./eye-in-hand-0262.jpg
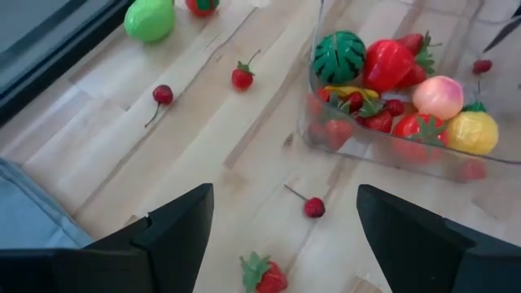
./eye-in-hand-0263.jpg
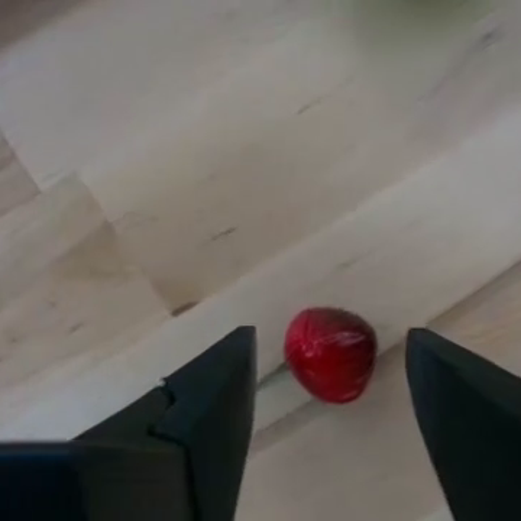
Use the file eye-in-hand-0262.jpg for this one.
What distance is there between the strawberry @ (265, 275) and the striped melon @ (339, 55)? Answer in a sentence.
That's roughly 24.0 cm.

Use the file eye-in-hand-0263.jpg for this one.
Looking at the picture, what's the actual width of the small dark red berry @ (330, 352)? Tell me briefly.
Approximately 2.4 cm.

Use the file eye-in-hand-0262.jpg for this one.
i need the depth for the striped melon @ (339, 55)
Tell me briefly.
Looks like 29.0 cm.

